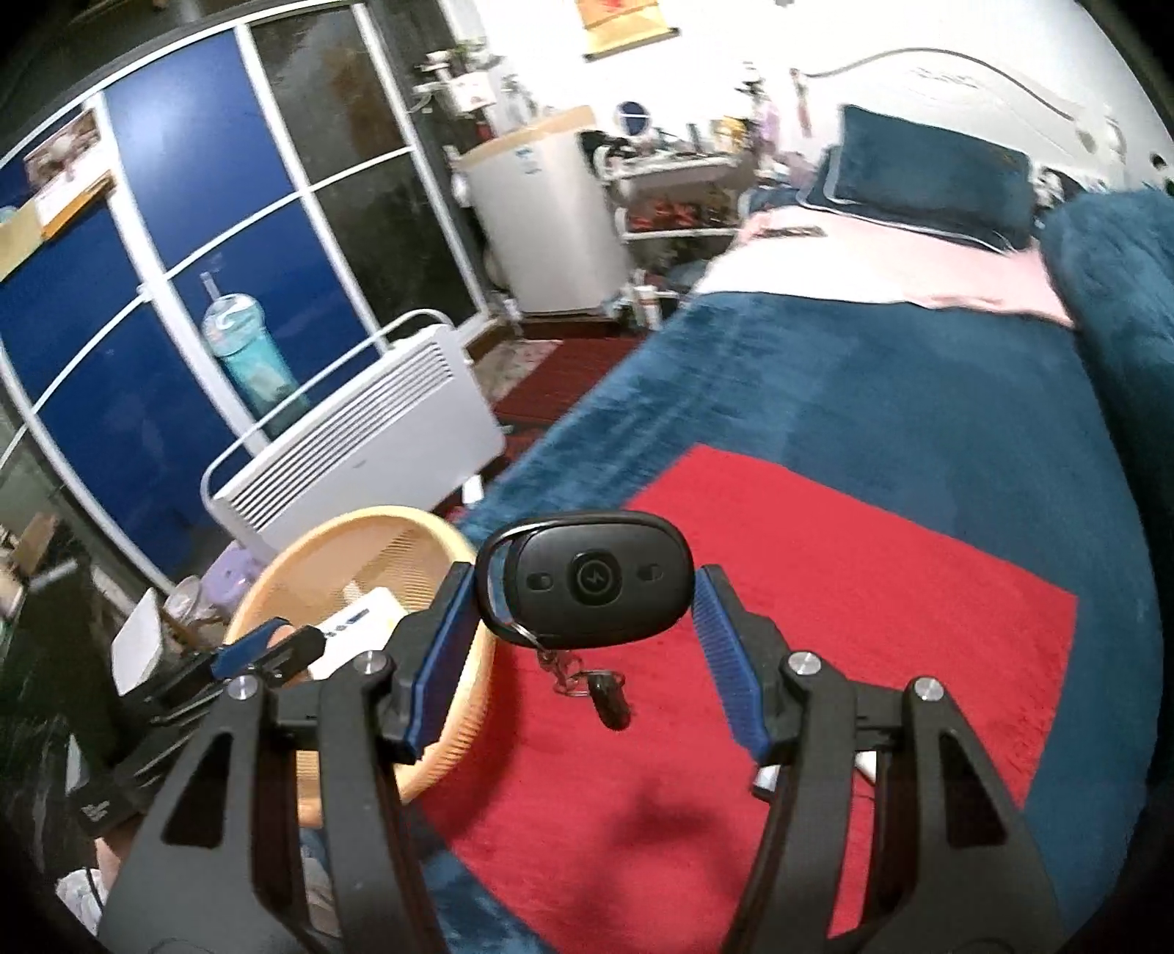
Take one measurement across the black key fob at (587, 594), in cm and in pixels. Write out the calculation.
Physical span: about 3.5 cm
Edges: (576, 512), (595, 647)
Apparent span = sqrt((595 - 576)^2 + (647 - 512)^2) = 136 px
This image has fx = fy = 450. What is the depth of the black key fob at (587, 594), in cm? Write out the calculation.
Depth = focal length * physical span / apparent span = 450 * 3.5 / 136 = 11.6 cm
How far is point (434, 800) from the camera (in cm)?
25.3
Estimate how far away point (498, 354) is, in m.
1.981
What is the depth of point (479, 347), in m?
2.019
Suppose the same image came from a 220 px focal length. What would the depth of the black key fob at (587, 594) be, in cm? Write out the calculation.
Depth = focal length * physical span / apparent span = 220 * 3.5 / 136 = 5.7 cm
